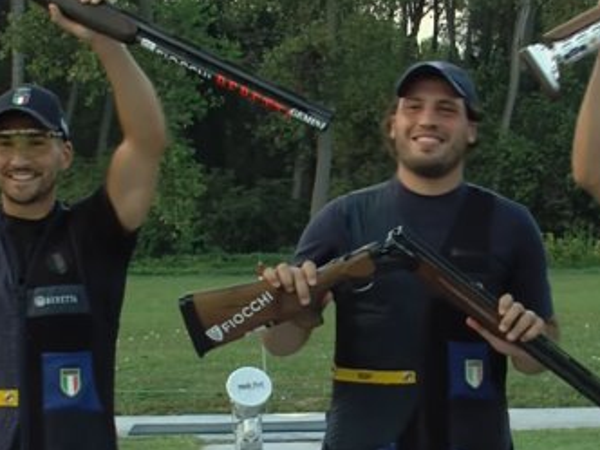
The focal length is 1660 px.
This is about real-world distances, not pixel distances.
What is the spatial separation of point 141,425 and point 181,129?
3004 centimetres

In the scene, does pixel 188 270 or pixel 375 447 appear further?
pixel 188 270

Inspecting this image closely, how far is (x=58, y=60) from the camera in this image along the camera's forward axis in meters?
40.6

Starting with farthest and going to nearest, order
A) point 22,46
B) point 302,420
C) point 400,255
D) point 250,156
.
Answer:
1. point 250,156
2. point 22,46
3. point 302,420
4. point 400,255

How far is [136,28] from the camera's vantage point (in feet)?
14.9

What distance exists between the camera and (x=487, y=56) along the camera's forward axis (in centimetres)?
5217

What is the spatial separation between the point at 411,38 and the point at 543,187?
6882 mm

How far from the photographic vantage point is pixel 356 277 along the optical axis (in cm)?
464

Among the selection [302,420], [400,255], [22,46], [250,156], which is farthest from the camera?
[250,156]

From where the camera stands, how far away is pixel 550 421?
531 inches

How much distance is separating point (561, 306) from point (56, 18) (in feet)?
72.7

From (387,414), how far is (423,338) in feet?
0.80

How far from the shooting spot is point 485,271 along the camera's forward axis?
481cm

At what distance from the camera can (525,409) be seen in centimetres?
1440

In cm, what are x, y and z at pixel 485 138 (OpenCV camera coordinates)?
(519, -243, 4637)

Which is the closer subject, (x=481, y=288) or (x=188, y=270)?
(x=481, y=288)

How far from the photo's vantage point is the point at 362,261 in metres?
4.59

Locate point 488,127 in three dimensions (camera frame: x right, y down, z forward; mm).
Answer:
(5409, -2796, 47375)

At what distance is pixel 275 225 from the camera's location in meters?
46.4

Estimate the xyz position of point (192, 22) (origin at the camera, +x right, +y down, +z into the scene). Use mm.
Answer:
(-2786, -5252, 43304)

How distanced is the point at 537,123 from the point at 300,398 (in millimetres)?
34130

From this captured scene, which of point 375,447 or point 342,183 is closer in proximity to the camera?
point 375,447

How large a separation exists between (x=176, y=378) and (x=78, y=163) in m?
29.5
